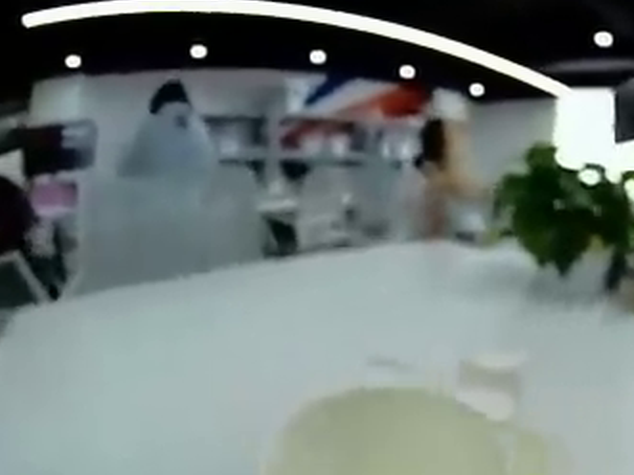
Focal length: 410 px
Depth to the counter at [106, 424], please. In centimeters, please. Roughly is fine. ~35cm.
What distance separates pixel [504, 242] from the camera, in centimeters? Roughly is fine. ~132cm.
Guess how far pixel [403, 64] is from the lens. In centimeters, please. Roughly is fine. ~563cm.
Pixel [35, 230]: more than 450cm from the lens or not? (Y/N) N.
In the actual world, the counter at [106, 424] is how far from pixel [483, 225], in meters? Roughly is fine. ~1.20m.
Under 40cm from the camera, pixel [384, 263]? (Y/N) N.
